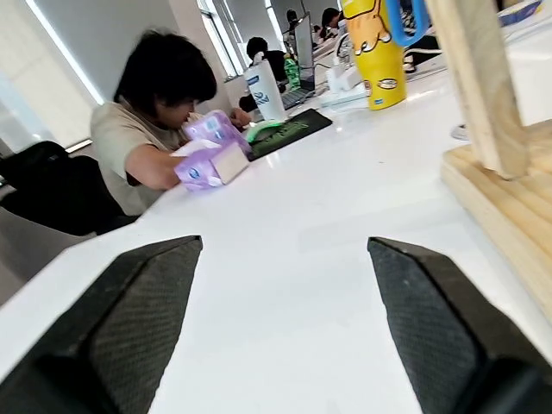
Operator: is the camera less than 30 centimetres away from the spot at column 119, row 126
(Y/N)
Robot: N
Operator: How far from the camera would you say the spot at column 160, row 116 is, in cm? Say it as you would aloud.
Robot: eighty-two centimetres
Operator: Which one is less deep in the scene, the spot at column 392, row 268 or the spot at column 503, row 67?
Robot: the spot at column 392, row 268
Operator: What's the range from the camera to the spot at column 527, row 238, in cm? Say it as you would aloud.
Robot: thirteen centimetres
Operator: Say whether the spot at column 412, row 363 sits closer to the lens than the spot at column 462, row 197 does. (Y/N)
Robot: Y
